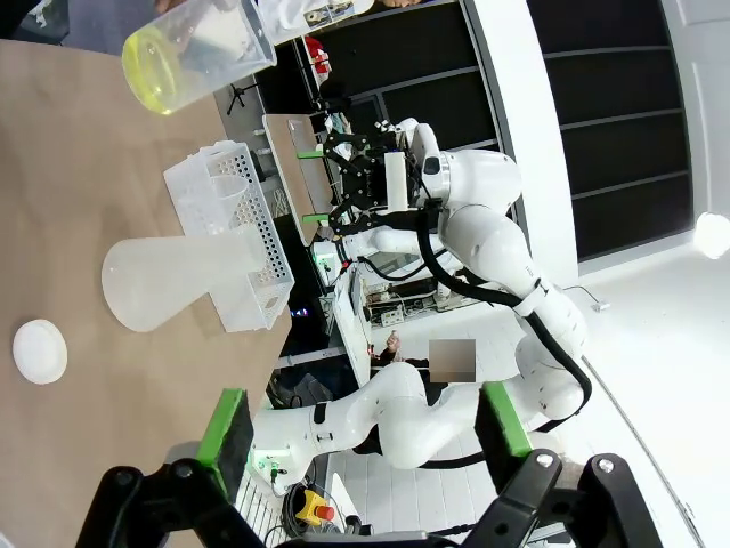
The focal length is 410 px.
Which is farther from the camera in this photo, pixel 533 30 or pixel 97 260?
pixel 533 30

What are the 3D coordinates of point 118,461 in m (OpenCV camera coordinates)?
(-0.228, 0.167, 0.313)

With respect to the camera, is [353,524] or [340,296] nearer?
[353,524]

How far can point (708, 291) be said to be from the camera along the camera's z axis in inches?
135.04

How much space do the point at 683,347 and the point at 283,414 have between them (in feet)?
12.358

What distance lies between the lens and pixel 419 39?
12.184 ft

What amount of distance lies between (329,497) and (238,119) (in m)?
3.248

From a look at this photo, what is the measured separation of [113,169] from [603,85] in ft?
16.325

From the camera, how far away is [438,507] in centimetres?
258.0

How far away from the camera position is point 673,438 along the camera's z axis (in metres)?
2.214

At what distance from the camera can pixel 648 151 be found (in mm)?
4047

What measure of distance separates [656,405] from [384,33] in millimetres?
4241

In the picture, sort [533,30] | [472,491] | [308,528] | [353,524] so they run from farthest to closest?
[533,30] > [472,491] > [353,524] > [308,528]

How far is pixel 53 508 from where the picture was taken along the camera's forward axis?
217 mm

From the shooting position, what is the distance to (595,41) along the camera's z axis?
3.546 m

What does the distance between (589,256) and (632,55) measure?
102.18 inches

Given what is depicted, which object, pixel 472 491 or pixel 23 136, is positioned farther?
pixel 472 491

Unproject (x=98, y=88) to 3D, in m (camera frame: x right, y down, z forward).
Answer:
(-0.326, -0.240, 0.396)

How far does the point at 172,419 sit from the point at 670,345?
160.18 inches

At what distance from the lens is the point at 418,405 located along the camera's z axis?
0.778 metres

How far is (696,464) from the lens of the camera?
1931 mm

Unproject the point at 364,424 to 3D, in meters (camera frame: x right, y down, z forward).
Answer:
(0.005, 0.297, 0.833)

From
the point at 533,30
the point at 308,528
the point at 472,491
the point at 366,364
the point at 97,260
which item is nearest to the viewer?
the point at 97,260
